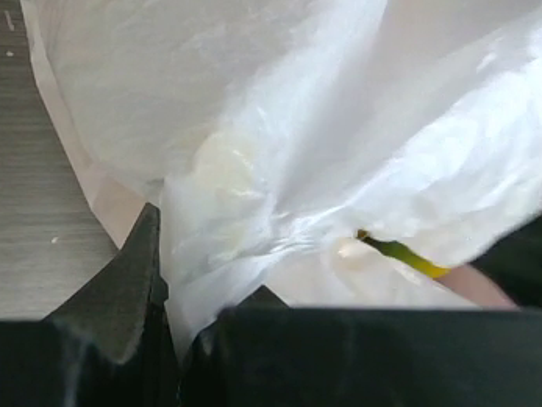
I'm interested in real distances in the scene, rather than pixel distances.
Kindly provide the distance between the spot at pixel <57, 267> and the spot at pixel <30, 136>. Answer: approx. 71 mm
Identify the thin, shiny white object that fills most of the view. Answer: It is a white plastic bag.
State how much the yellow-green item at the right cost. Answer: Can't tell from the photo.
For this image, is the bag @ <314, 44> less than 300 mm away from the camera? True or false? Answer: true
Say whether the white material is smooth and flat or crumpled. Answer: Crumpled.
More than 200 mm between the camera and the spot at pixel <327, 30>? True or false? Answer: false
